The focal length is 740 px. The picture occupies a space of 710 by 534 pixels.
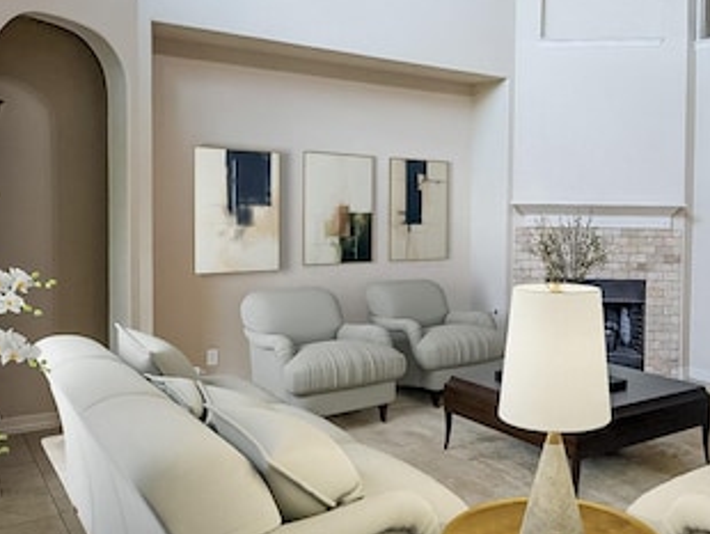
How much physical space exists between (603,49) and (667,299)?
2272mm

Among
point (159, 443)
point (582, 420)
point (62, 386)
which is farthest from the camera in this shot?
point (62, 386)

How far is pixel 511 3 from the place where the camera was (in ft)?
20.8

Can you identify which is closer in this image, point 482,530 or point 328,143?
point 482,530

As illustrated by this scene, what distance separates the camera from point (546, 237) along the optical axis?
637 cm

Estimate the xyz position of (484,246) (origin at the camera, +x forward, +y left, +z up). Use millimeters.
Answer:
(6686, -1211, 192)

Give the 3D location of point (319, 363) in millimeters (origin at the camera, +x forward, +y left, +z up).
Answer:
(4917, 199, -619)

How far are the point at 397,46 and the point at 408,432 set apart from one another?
295 cm

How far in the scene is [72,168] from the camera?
533 cm

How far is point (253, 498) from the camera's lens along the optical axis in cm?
205

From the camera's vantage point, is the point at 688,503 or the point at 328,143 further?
the point at 328,143

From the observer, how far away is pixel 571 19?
20.8 ft

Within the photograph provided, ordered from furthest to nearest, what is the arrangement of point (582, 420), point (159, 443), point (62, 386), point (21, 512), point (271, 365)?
1. point (271, 365)
2. point (21, 512)
3. point (62, 386)
4. point (159, 443)
5. point (582, 420)

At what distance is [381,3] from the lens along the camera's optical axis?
18.6ft

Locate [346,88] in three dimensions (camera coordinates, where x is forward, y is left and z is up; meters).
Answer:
(6.17, 0.04, 1.49)

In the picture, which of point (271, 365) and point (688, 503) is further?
point (271, 365)

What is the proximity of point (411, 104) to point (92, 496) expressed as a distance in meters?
4.42

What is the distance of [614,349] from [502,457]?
262cm

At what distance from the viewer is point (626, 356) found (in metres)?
6.37

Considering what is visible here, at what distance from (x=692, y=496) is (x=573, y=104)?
472 cm

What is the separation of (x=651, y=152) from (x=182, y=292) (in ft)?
13.1

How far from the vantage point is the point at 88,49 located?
17.4ft

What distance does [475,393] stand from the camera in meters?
4.21
